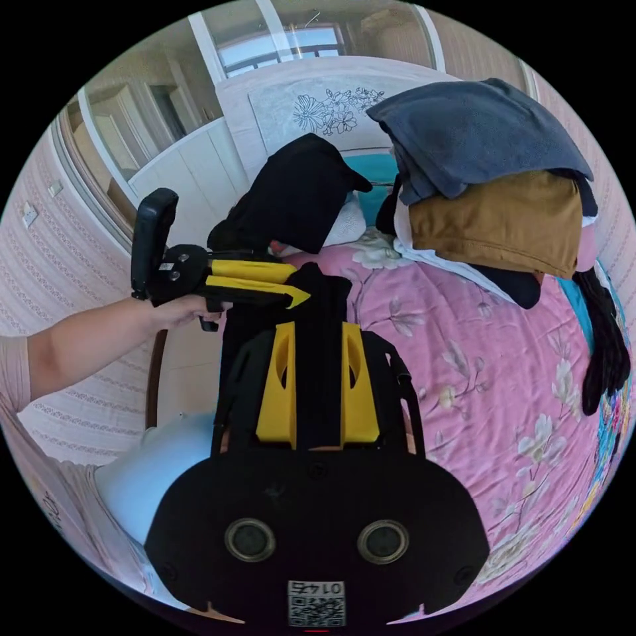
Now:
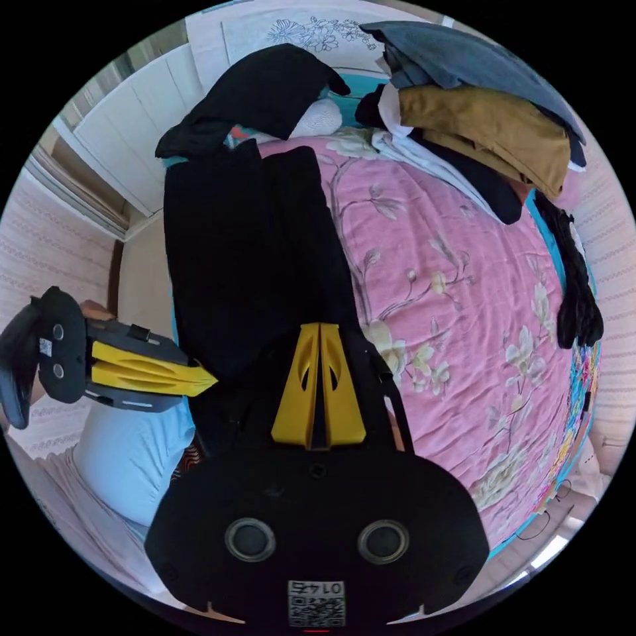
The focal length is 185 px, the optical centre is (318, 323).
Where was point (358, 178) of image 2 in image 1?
[380, 294]
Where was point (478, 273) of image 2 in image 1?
[491, 377]
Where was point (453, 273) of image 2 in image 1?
[463, 385]
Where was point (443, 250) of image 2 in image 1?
[456, 362]
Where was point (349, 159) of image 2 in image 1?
[373, 271]
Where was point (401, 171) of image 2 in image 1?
[421, 276]
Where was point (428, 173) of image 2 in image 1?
[447, 271]
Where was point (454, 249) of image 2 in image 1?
[467, 357]
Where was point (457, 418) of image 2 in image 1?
hidden
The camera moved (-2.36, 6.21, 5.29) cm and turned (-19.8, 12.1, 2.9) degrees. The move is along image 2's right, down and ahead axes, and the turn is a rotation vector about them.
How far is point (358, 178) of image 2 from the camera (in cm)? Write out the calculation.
In image 1: (380, 294)
Lens distortion: too large to triangulate
Depth ~ 22.1 cm
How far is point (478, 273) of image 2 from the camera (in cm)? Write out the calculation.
In image 1: (491, 377)
Lens distortion: too large to triangulate
Depth ~ 20.8 cm
